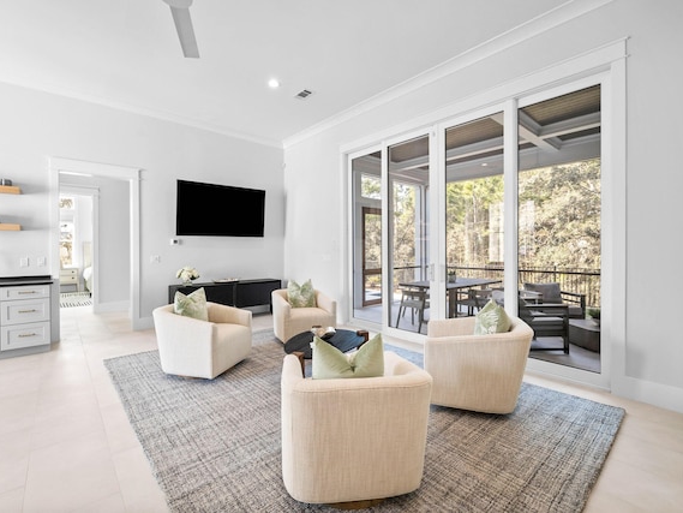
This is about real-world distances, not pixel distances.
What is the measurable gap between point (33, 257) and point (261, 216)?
3.28 metres

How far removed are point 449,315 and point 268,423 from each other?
2.53 metres

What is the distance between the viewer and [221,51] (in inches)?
140

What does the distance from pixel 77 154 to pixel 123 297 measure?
3.19 m

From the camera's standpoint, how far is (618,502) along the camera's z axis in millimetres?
1742

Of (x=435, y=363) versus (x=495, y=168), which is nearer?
(x=435, y=363)

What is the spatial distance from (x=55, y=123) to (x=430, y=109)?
4.84 meters

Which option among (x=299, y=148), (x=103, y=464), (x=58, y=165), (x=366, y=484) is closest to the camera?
(x=366, y=484)

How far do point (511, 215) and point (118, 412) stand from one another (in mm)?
3899

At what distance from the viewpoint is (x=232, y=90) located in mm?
4500

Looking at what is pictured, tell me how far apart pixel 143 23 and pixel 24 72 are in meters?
2.18

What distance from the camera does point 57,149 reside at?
444 centimetres

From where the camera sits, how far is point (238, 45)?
347 cm

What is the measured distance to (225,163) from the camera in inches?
234

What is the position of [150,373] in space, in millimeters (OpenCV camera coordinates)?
(-1889, 1150, 3346)

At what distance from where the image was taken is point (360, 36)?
11.1 ft

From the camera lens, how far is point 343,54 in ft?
12.1

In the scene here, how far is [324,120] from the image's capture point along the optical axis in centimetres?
557

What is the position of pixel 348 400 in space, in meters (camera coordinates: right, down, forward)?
(0.03, 0.64, 1.53)

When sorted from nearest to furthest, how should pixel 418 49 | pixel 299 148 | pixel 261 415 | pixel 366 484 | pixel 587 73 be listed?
pixel 366 484, pixel 261 415, pixel 587 73, pixel 418 49, pixel 299 148

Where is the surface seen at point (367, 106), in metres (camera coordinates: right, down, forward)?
(0.37, -2.14, 4.92)

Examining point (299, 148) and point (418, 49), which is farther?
point (299, 148)

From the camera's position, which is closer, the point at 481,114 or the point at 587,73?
the point at 587,73
